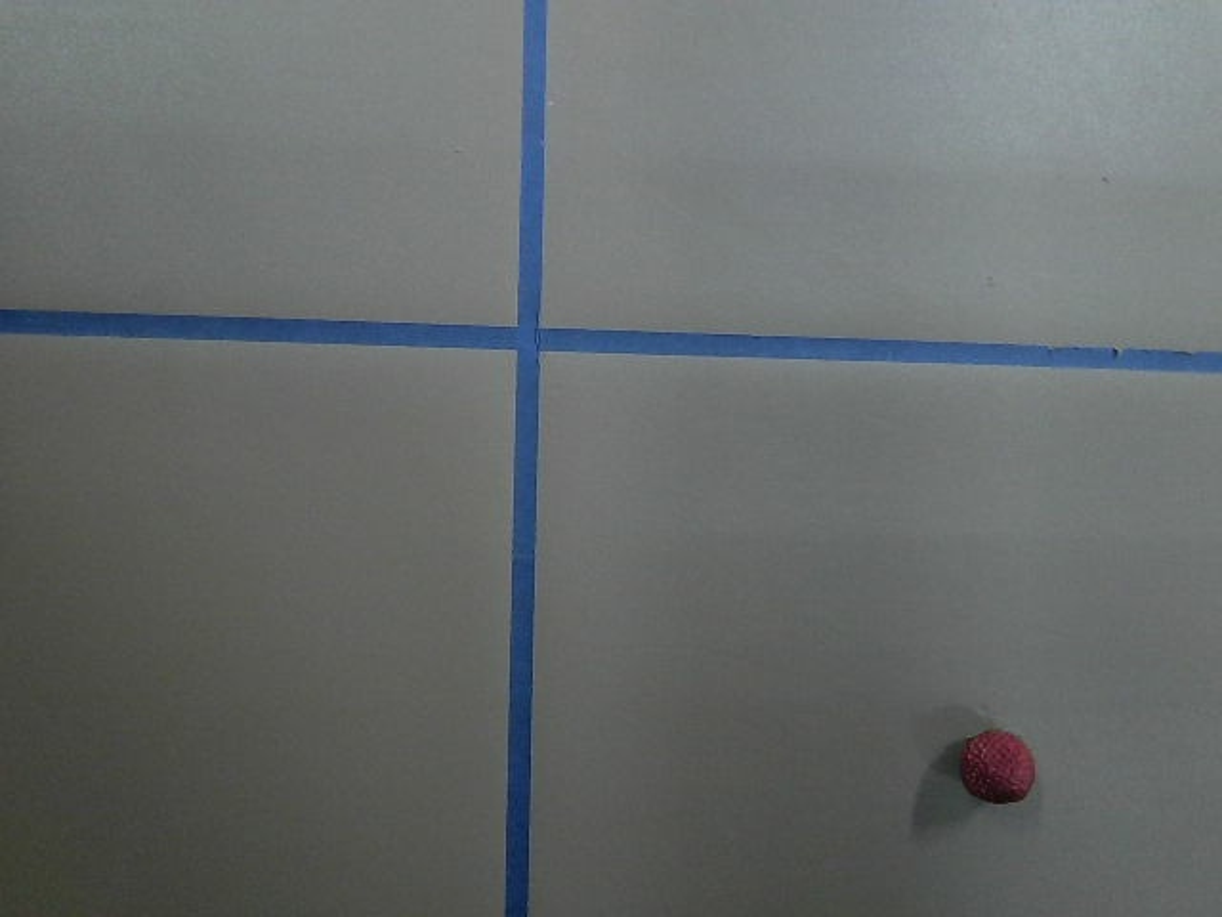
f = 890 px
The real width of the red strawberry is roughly 29 mm.
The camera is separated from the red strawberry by 371 mm.
